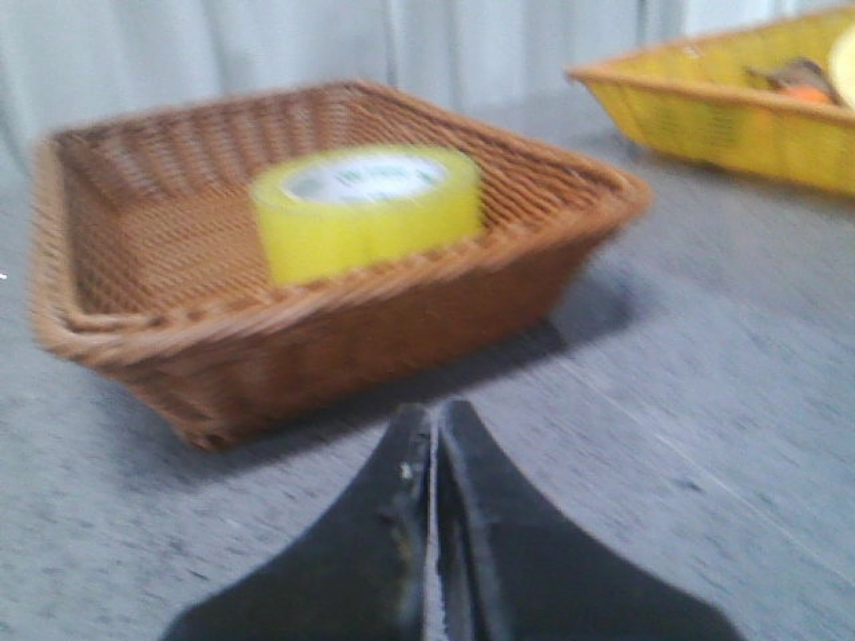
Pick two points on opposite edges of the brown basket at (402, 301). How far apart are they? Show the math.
Actual span ≈ 23.0 cm
Opposite edges: (31, 307), (647, 198)
Span in pixels = √((647 - 31)² + (307 - 198)²) = 626 px
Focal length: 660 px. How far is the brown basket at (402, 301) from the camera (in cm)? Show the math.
Depth = focal length · actual span / span in pixels = 660 · 23.0 / 626 = 24.2 cm
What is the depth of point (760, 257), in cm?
36.3
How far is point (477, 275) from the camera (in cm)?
23.1
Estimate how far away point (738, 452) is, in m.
0.231
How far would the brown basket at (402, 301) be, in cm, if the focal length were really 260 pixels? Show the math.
Depth = focal length · actual span / span in pixels = 260 · 23.0 / 626 = 9.6 cm
